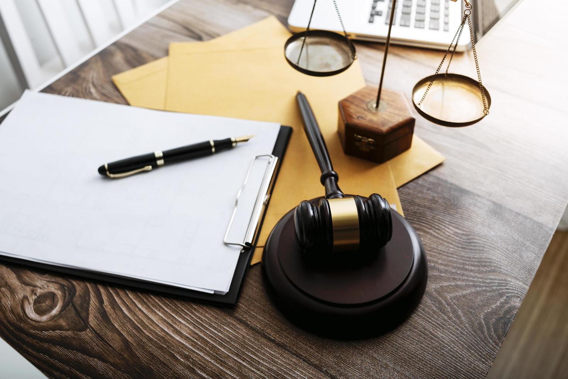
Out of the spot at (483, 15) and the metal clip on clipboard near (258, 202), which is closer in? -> the metal clip on clipboard near (258, 202)
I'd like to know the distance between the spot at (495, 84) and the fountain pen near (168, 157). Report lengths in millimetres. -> It's about 374 mm.
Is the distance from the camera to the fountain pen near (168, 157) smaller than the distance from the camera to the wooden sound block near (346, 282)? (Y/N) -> N.
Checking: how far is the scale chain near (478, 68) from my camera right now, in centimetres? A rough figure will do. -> The camera is 61 cm from the scale chain near (478, 68).
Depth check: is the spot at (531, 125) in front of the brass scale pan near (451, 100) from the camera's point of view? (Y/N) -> N.
